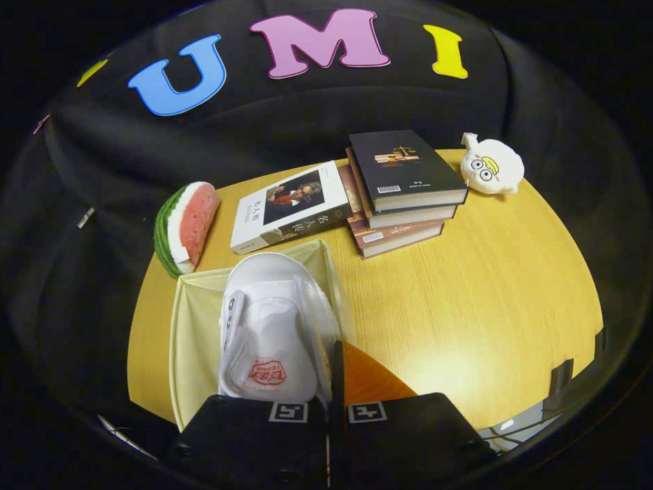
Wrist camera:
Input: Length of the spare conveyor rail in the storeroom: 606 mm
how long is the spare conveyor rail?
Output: The spare conveyor rail is 606 mm long.
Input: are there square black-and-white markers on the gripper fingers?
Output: Yes, each finger has one.
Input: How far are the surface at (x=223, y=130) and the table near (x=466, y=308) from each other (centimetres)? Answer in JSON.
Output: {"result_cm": 78.3}
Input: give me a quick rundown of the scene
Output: A gripper with two black fingers is over a wood-look table, with an open pale yellow bin holding a white item with a red print just in front of it. Behind that are several books, a watermelon-slice plush and a white plush with a cartoon face. The backdrop is black fabric with big colorful letters on it.
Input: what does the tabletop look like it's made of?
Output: It looks like light wood or a wood-grain laminate.
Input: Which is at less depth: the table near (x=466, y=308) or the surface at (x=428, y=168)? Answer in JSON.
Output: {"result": "table near (x=466, y=308)"}
